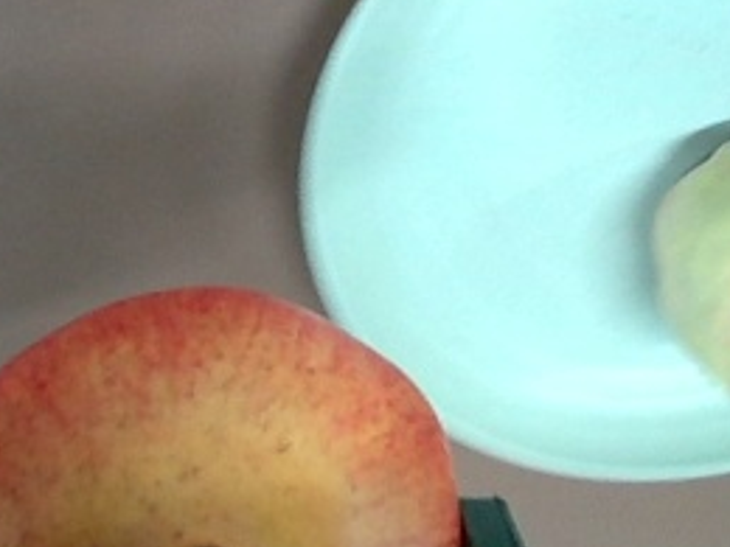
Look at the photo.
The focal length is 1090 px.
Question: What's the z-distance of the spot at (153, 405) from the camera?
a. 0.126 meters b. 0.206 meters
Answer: a. 0.126 meters

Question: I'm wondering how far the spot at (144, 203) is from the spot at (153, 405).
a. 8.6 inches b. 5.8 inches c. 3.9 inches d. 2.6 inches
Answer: a. 8.6 inches

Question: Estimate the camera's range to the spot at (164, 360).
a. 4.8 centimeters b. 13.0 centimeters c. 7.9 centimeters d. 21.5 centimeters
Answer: b. 13.0 centimeters

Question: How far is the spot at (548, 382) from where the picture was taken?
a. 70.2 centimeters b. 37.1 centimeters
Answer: b. 37.1 centimeters

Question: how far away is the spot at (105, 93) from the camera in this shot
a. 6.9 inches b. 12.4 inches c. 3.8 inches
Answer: b. 12.4 inches

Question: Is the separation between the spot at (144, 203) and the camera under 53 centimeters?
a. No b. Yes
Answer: b. Yes

